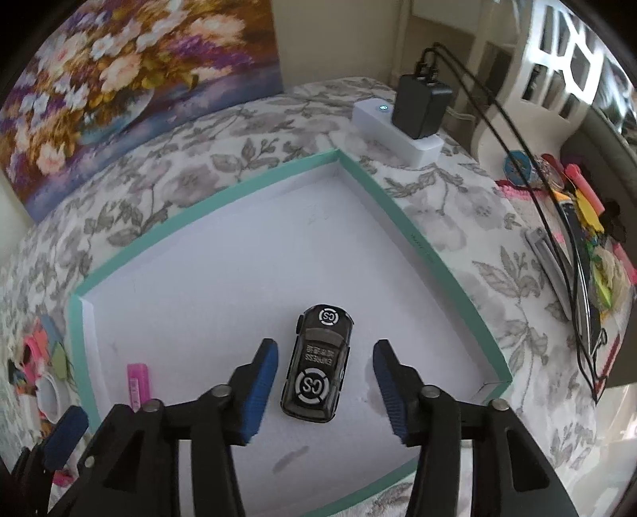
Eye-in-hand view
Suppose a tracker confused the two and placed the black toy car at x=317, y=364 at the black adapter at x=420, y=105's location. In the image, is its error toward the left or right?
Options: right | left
right
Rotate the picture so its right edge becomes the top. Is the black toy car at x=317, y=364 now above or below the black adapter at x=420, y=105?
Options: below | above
below
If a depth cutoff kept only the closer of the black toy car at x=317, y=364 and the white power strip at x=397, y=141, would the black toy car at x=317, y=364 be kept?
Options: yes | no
yes
